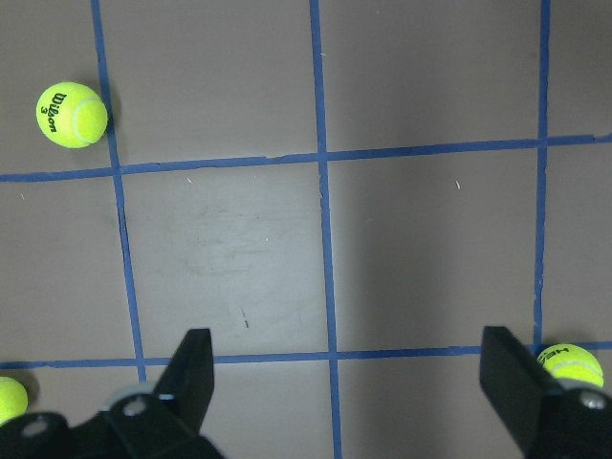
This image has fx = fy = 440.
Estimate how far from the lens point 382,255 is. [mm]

511

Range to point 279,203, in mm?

512

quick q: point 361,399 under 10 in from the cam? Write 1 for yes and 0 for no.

0

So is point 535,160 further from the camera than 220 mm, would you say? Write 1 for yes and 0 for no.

1

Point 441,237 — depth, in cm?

50.5

